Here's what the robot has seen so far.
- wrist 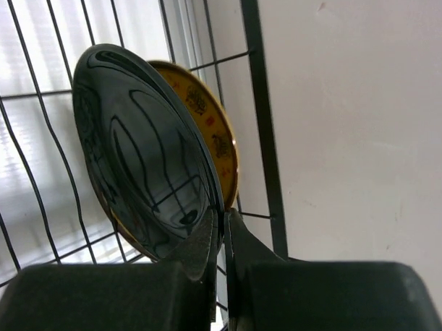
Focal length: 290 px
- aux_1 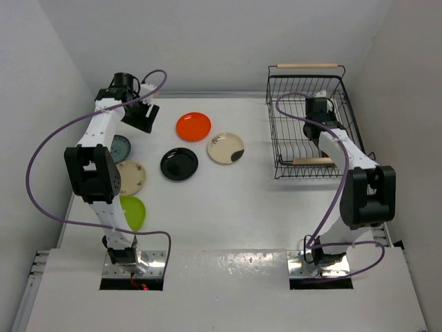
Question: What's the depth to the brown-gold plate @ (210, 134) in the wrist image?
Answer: Its depth is about 7.8 inches.

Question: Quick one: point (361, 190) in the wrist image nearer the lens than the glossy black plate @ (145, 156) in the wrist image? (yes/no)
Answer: No

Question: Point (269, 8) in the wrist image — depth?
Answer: 12.2 inches or so.

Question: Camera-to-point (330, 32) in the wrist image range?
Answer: Its depth is about 10.8 inches.

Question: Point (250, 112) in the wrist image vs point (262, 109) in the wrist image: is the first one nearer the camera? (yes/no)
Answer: No

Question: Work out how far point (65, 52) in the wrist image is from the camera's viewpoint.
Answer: Roughly 9.8 inches from the viewpoint.

